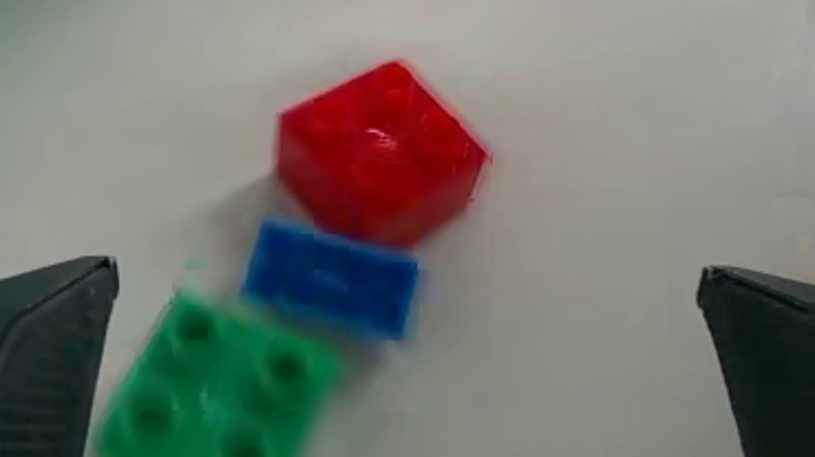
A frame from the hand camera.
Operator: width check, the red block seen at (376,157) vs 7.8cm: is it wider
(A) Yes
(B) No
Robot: B
